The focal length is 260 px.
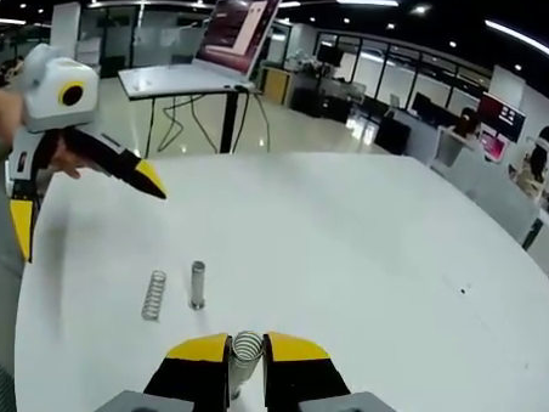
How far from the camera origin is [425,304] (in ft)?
0.988

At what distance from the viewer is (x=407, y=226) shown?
0.473 m

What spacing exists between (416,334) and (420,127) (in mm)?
4397

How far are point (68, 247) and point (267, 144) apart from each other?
271.2 centimetres

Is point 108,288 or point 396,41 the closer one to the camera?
point 108,288

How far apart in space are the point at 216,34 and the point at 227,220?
0.572 metres

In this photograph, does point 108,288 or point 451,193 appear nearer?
point 108,288

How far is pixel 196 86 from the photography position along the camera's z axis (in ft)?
1.509

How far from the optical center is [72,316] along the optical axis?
17.3 centimetres

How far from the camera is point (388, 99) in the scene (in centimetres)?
463.7

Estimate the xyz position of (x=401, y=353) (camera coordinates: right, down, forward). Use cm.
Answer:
(14.9, 15.8, 22.9)

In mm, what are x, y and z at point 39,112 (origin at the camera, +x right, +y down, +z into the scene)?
(-198, -88, 142)

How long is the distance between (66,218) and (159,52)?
5246 mm

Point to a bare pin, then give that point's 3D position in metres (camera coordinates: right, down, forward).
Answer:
(198, 286), at (-0.066, 0.070, 0.211)

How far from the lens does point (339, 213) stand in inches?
17.64

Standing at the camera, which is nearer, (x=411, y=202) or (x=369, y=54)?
(x=411, y=202)

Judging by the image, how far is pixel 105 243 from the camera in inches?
10.40

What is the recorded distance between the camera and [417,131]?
3.733m
